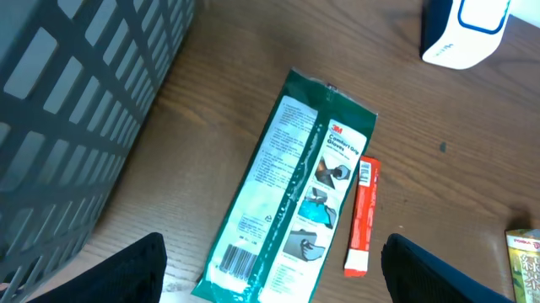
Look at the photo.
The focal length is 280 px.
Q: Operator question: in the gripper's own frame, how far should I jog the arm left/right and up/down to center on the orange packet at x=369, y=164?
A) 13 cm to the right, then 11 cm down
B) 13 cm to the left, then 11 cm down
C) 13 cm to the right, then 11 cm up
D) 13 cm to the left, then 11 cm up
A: A
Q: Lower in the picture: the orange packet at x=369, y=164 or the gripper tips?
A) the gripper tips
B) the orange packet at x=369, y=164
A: A
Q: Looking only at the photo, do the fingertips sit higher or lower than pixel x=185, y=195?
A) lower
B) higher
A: A
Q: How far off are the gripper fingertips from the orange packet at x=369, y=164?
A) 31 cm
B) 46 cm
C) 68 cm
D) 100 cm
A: A
